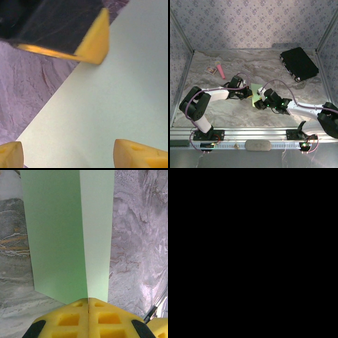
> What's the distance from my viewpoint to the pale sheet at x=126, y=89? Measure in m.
approx. 0.167 m
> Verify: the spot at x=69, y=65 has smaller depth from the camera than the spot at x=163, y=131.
nope
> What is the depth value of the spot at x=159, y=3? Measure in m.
approx. 0.187 m
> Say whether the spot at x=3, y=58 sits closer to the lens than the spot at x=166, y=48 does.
nope
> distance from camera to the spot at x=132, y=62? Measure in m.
approx. 0.173 m
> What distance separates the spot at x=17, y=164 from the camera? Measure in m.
approx. 0.082 m
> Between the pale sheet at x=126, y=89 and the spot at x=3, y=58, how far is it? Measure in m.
approx. 0.143 m
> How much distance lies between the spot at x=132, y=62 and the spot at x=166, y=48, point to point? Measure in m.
approx. 0.034 m
